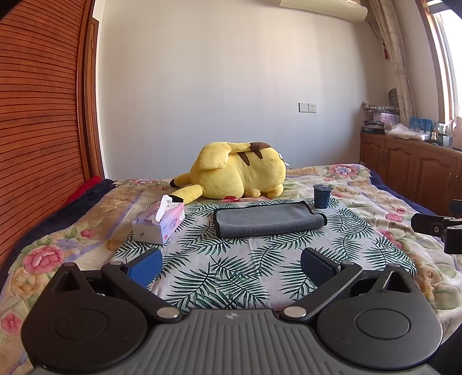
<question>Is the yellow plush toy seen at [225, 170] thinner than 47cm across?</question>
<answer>yes</answer>
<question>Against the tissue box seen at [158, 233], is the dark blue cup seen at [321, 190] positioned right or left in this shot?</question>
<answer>right</answer>
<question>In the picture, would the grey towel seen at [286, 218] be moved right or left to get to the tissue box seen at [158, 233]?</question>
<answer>left</answer>
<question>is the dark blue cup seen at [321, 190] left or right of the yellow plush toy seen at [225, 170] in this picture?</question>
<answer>right</answer>
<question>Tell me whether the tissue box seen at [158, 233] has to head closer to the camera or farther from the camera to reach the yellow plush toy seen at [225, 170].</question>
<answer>farther</answer>
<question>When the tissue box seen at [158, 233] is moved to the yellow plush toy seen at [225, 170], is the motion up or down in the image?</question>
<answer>up</answer>
